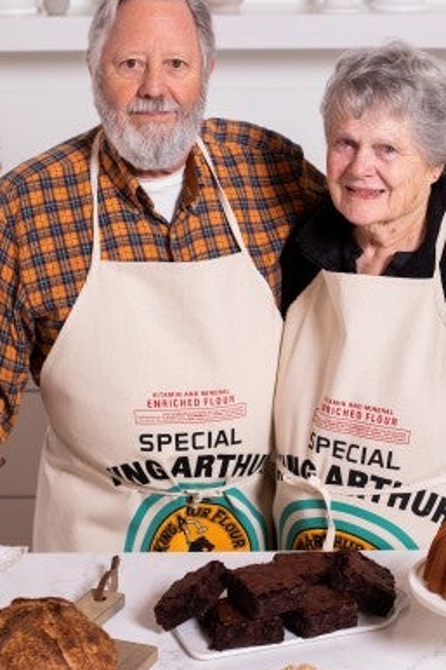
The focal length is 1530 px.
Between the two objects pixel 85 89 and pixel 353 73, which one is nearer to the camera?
pixel 353 73

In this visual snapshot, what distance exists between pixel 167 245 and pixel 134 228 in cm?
6

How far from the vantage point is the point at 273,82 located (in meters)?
3.78

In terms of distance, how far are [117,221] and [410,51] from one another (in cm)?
50

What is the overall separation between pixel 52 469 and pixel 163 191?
462mm

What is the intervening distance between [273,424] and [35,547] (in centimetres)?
42

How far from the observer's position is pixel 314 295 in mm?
2280

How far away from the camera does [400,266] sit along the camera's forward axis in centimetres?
221

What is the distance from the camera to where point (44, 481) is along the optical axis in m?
2.39

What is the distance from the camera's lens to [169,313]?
2262mm

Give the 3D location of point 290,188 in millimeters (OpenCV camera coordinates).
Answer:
(107, -232, 2411)

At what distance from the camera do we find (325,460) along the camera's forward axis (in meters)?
2.20

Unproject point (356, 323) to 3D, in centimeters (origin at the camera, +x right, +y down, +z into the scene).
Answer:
(19, -2, 218)

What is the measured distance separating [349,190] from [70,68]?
5.89 ft

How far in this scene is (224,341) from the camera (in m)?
2.25

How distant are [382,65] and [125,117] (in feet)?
1.26

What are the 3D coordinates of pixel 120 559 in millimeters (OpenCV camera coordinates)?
(-128, 282, 1920)

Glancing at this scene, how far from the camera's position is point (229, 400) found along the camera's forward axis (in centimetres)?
225

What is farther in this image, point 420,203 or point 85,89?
point 85,89

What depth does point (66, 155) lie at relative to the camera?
2.33 metres

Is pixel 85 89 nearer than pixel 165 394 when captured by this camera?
No
